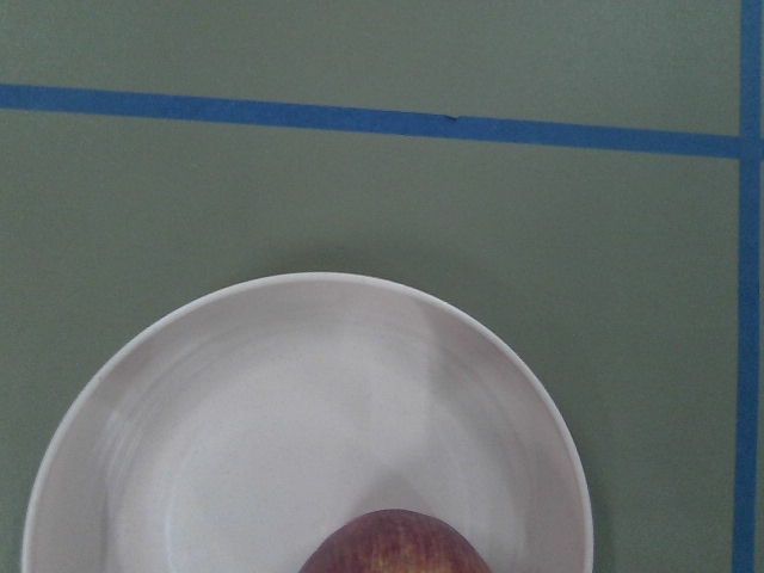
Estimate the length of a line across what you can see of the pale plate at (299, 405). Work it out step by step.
True span ≈ 18.0 cm
Opposite edges: (62, 423), (564, 423)
Span in pixels = 564 − 62 = 502 px
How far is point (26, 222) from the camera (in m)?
0.220
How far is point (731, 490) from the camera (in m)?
0.237
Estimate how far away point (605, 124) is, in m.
0.239
